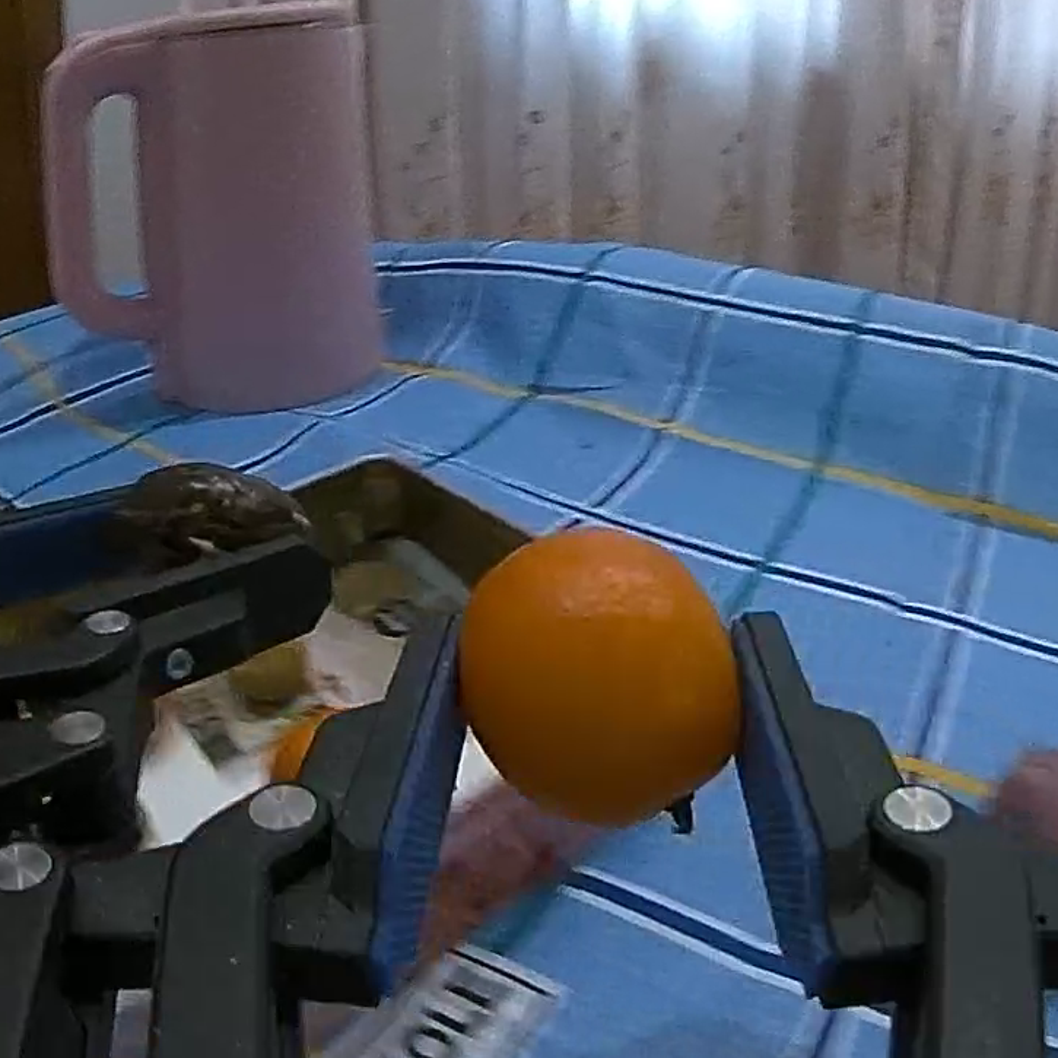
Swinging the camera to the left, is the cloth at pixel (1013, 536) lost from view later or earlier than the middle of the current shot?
earlier
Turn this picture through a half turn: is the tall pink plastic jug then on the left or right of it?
right
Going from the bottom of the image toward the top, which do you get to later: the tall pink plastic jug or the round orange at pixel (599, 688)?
the tall pink plastic jug
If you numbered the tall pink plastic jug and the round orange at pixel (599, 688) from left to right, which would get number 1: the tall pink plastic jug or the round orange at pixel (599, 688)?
the tall pink plastic jug
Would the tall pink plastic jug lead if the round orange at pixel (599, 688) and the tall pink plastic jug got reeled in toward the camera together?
no
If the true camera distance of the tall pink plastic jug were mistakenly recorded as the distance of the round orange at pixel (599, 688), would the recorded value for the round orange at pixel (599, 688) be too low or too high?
too high
